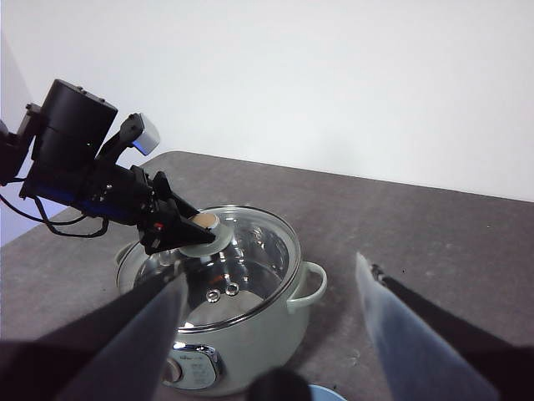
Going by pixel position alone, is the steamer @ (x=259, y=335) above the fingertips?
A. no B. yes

A. no

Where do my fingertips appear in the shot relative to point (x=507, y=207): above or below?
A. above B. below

B. below

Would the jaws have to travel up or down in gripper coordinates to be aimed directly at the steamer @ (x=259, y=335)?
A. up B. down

B. down

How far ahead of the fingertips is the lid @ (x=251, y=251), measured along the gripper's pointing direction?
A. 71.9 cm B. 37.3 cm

B. 37.3 cm

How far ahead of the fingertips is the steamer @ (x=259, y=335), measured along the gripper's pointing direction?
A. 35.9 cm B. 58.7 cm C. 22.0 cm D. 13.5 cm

C. 22.0 cm

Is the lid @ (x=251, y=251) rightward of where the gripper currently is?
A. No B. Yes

A. No

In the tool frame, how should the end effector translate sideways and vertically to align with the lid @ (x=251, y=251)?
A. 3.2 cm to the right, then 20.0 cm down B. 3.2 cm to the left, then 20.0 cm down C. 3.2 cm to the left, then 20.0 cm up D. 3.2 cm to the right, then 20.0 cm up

B. 3.2 cm to the left, then 20.0 cm down

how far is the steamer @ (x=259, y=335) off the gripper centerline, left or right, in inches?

0.6 in to the left

